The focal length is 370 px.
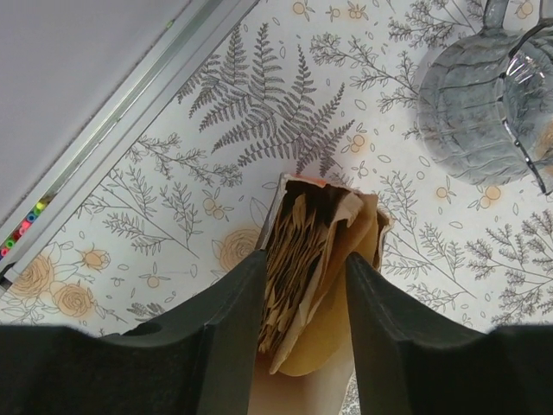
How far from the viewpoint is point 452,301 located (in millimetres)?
294

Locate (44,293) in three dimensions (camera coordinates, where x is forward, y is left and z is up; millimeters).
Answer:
(308, 181, -68)

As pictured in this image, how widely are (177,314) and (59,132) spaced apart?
0.31 metres

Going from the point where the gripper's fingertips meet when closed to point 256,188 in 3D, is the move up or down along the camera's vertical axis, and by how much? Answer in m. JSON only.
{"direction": "up", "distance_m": 0.035}

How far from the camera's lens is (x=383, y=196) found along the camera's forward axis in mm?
286

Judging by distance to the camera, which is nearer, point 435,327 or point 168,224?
point 435,327

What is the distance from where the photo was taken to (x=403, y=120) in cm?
27.8

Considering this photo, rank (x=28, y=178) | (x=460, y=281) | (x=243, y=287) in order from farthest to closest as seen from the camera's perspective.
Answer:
(x=28, y=178)
(x=460, y=281)
(x=243, y=287)

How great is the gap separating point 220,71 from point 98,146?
0.389 ft

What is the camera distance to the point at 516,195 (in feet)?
0.92

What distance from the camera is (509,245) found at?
28.6cm

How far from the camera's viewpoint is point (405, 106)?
0.28 m

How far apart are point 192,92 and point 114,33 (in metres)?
0.09

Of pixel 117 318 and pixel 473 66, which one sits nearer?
pixel 473 66

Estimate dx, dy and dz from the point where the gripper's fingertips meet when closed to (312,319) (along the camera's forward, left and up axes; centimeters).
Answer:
(2.9, -0.5, -3.4)

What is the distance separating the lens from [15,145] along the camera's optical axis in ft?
1.08

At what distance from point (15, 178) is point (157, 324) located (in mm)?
328

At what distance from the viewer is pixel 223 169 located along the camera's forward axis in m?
0.29

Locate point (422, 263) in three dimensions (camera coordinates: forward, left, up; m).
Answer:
(0.291, -0.119, -0.045)

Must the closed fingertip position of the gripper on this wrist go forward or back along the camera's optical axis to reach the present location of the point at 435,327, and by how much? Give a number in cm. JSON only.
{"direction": "back", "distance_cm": 7.6}

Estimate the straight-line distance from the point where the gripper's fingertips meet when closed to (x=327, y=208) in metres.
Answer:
0.03

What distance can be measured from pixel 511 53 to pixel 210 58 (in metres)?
0.20

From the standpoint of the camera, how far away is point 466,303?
0.964 ft

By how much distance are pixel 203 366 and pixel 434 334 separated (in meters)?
0.04

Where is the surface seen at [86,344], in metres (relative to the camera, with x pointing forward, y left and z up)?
(0.038, 0.018, -0.013)

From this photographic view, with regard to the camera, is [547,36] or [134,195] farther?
[134,195]

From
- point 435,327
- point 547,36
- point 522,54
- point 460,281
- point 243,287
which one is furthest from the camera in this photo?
point 460,281
